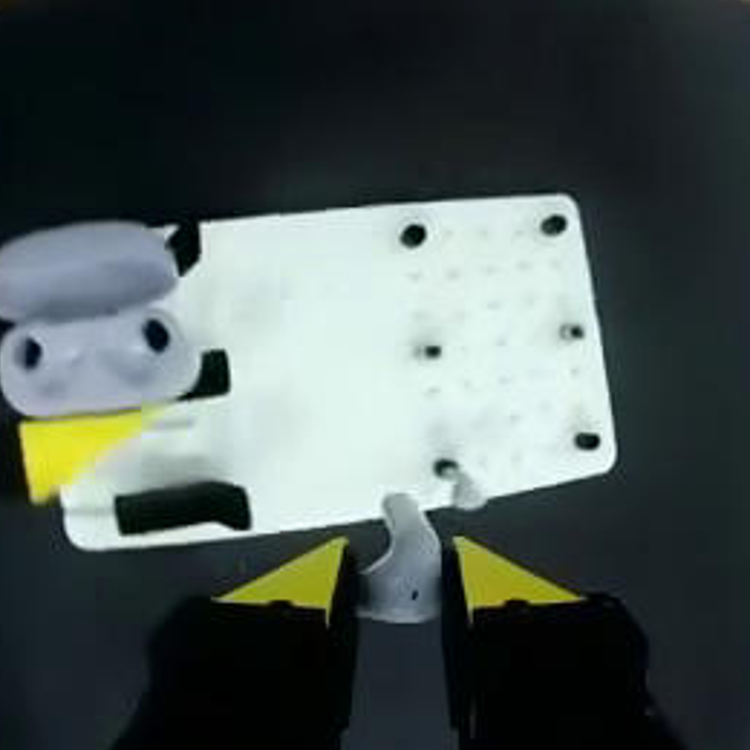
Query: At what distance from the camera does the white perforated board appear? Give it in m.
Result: 0.306
